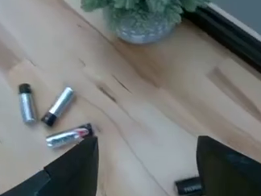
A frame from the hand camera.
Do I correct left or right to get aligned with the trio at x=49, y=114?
left

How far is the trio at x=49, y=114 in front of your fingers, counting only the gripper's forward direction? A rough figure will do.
16 centimetres

